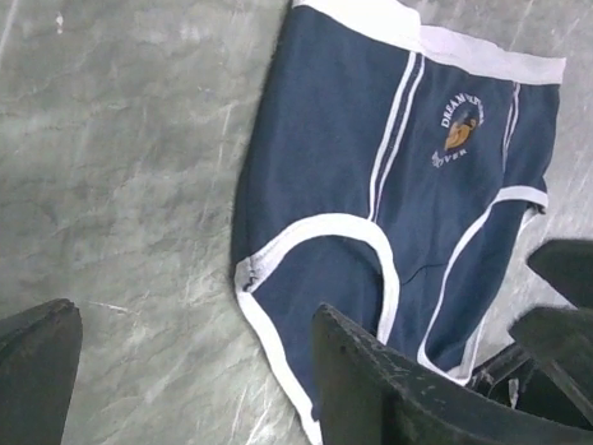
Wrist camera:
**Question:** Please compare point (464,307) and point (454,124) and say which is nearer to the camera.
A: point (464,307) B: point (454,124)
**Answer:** B

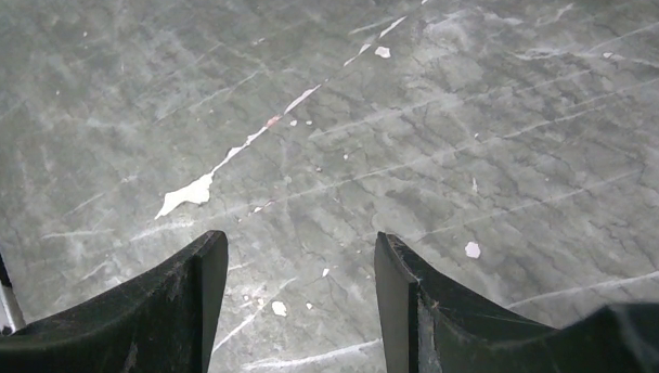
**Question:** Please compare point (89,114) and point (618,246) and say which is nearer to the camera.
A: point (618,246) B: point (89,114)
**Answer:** A

